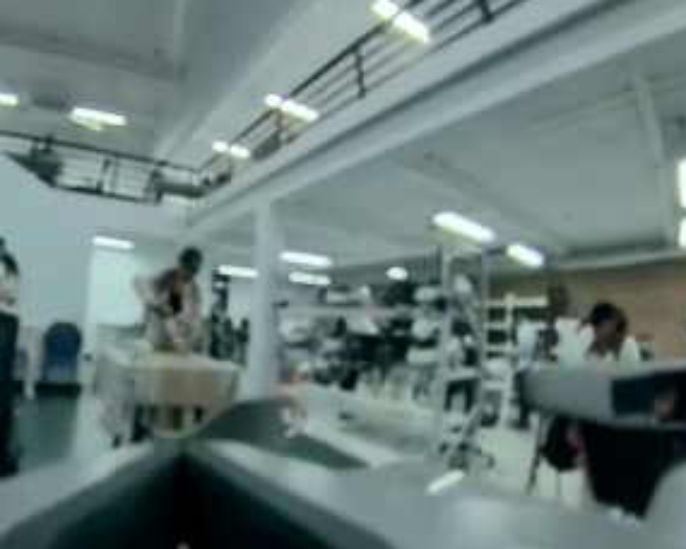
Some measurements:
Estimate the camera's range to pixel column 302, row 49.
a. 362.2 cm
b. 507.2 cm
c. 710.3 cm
b. 507.2 cm
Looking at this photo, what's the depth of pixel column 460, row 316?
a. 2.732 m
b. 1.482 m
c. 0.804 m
a. 2.732 m
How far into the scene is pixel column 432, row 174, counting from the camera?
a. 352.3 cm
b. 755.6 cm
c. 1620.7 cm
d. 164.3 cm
a. 352.3 cm
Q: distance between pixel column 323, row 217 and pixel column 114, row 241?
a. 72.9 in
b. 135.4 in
b. 135.4 in
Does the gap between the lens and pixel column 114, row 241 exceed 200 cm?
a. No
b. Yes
b. Yes
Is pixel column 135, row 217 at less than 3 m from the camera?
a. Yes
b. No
b. No
